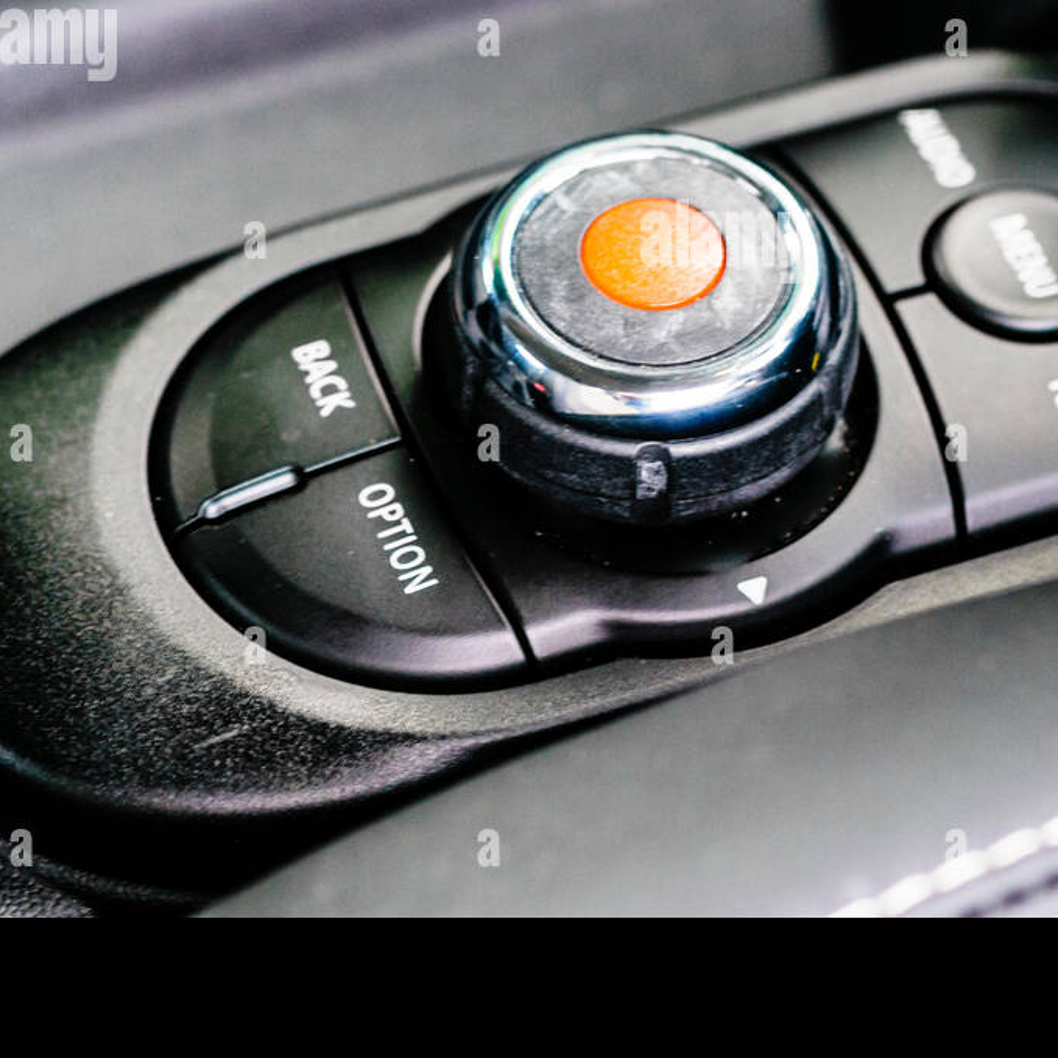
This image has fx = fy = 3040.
In reality, the chrome trim ring at (648, 387) is 4 centimeters wide.
A straight line from the control button panel at (934, 402) to the chrome trim ring at (648, 387) would be 4 centimeters long.
To fit around the rotary control knob, the fingers should spread 4 centimeters.
Seen from the camera, the rotary control knob lies at a depth of 28 centimeters.
